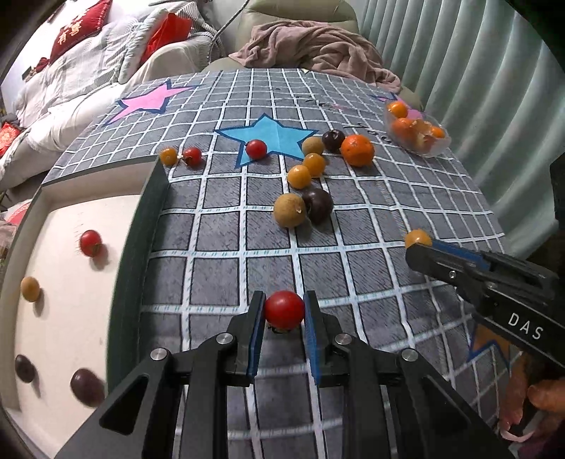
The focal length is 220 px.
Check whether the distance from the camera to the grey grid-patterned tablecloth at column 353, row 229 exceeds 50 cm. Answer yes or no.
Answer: no
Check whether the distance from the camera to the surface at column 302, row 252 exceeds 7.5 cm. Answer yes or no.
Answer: yes
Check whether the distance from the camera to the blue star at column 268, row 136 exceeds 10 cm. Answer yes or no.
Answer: yes
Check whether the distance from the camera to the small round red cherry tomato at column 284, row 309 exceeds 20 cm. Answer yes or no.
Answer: no
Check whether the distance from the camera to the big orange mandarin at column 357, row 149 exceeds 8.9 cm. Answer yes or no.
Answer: yes
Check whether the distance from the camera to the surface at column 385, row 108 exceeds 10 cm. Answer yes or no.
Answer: yes
